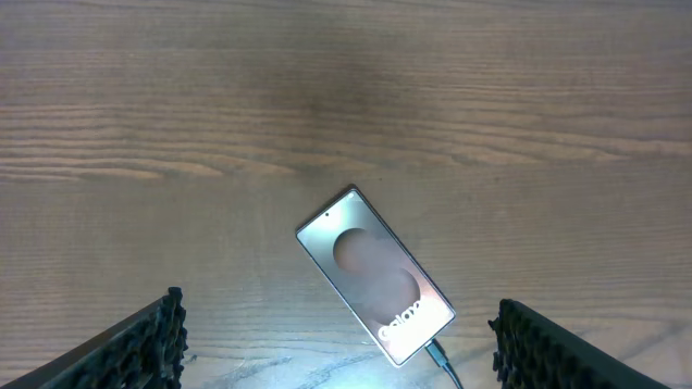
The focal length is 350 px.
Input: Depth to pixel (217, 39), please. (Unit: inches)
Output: 15.3 inches
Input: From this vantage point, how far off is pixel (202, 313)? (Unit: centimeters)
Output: 33.9 centimeters
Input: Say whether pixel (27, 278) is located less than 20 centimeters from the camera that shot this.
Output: no
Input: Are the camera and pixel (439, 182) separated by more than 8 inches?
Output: yes
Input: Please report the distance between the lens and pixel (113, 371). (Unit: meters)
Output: 0.067 meters
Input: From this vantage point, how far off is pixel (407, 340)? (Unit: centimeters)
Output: 33.8 centimeters
